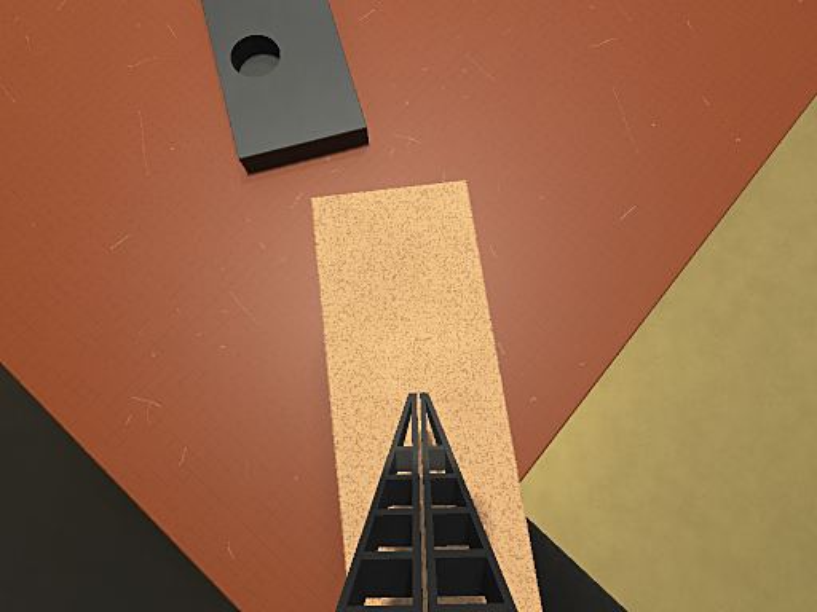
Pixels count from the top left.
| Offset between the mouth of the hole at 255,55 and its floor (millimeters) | 20 |
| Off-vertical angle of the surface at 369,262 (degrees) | 90 |
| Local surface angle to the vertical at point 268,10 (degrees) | 90 |
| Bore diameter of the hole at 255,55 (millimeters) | 41 |
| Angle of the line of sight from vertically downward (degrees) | 12 |
